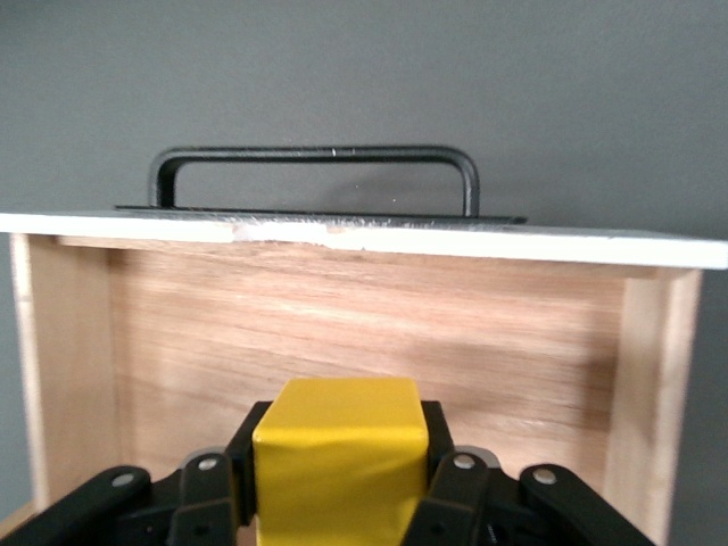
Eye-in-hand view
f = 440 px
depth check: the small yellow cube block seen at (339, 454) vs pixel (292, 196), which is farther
pixel (292, 196)
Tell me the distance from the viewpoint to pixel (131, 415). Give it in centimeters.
28.7
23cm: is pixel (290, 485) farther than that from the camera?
No
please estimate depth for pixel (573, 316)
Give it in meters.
0.221
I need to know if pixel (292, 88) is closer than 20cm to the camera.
No
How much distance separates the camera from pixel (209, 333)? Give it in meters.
0.264
